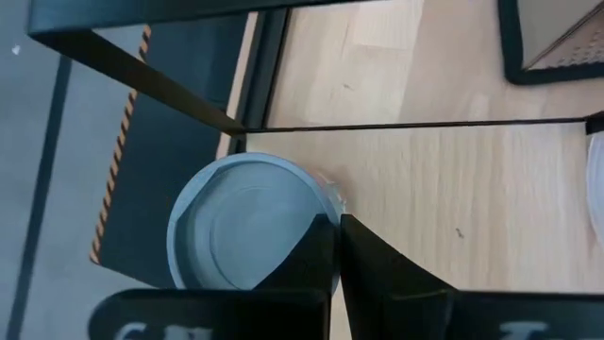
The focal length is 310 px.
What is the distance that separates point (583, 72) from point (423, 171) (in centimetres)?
13.6

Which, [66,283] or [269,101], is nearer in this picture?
[269,101]

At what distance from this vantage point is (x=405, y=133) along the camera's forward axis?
0.187 meters

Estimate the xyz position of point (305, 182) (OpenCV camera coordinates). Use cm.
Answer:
(0.0, 0.3, 10.8)

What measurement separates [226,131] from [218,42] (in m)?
0.106

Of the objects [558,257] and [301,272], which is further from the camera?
[558,257]

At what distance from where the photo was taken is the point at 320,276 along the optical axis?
6.3 centimetres

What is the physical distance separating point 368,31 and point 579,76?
147mm

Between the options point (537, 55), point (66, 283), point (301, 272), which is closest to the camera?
point (301, 272)

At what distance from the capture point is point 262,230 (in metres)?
0.118

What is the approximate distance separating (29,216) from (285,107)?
5.104ft

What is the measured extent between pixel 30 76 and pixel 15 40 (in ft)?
0.655

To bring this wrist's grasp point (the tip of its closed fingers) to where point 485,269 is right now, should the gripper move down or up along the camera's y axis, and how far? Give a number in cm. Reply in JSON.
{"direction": "down", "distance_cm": 3.6}

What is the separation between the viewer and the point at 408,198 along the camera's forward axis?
0.184 metres

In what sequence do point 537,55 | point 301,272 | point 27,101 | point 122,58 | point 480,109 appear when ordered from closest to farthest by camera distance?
point 301,272 → point 122,58 → point 537,55 → point 480,109 → point 27,101

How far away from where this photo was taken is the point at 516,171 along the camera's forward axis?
17.3 cm

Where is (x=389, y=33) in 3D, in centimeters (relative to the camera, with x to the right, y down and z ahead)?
(6.5, -10.7, 23.4)

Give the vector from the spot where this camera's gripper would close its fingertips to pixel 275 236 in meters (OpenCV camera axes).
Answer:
(-0.021, 0.005, 0.007)

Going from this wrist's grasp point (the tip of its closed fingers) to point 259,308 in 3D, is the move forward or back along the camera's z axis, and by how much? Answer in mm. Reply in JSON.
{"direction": "back", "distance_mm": 74}

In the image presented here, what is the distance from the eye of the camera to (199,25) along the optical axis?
0.264 m

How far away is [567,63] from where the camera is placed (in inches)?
7.76

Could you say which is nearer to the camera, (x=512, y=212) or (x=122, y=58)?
(x=122, y=58)

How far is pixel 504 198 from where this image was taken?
17.3 cm

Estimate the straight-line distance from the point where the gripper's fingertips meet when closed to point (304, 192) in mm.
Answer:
16

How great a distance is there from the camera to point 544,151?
0.170 metres

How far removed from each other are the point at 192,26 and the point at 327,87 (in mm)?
133

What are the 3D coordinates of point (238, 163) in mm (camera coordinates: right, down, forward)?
(-25, -3, 115)
